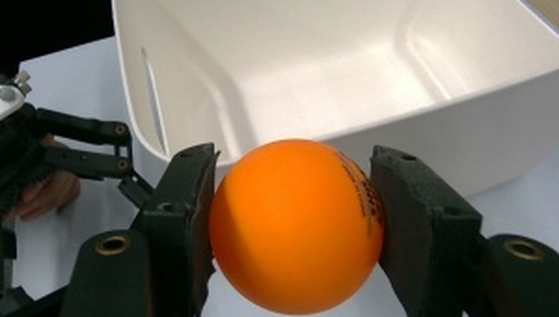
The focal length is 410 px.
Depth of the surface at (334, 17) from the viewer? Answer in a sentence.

The camera is 34.5 centimetres from the surface at (334, 17).

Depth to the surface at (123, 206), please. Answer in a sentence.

The camera is 30.9 centimetres from the surface at (123, 206).

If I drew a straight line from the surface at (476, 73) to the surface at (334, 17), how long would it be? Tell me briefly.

~12.3 centimetres

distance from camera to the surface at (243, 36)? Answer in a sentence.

The depth is 33.0 centimetres.

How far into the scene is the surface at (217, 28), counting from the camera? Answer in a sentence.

I'd estimate 31.5 centimetres.

